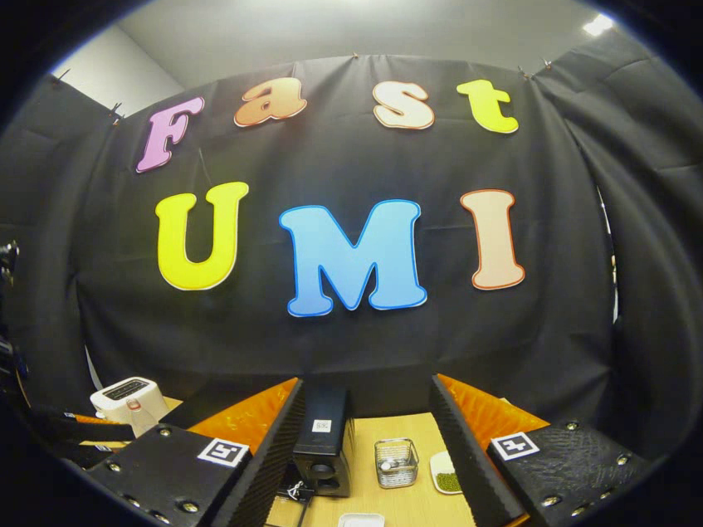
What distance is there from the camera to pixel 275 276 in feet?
2.085

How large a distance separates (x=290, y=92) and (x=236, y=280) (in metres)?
0.657

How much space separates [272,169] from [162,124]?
0.559m

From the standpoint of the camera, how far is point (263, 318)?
0.635 m

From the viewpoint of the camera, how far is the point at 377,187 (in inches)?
24.96

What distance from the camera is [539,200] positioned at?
2.003 ft

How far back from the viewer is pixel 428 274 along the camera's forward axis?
0.629 m

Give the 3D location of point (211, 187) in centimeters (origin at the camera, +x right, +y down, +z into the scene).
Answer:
(-39.1, -24.1, 63.8)

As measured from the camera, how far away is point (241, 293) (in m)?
0.635

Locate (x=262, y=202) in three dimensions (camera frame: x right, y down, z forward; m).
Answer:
(-0.227, -0.176, 0.636)

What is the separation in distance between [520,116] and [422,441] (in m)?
1.107

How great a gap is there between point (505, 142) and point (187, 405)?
44.12 inches

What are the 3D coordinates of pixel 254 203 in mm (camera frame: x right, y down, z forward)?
(-250, -175, 637)

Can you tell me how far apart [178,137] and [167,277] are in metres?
0.520

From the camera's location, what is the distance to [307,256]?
637 millimetres

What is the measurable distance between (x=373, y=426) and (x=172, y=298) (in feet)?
2.237

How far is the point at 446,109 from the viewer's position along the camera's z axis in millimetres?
630

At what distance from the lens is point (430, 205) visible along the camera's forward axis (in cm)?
63.2
